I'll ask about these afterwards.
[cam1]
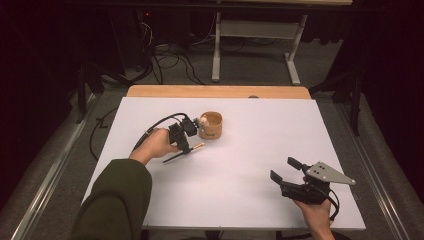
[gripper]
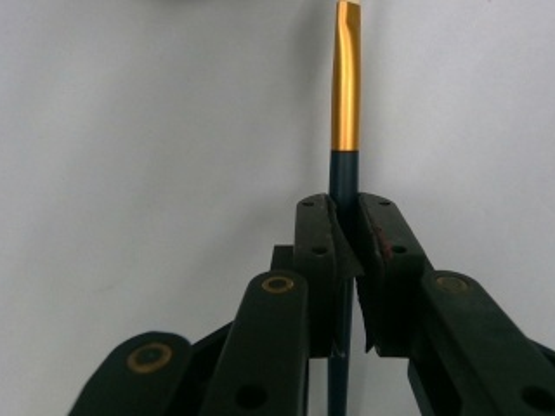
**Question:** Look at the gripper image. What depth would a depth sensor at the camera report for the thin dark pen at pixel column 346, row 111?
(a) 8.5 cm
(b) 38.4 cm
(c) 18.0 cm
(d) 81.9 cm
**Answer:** (a)

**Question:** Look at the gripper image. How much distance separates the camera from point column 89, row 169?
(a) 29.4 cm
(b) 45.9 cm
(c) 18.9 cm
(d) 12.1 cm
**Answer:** (d)

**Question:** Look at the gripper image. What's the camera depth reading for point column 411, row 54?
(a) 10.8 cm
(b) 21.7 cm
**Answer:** (a)

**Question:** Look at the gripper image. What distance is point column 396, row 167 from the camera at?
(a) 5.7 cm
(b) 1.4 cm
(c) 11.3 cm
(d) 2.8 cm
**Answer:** (c)

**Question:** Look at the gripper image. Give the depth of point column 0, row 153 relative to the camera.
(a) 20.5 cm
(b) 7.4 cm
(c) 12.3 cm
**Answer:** (c)

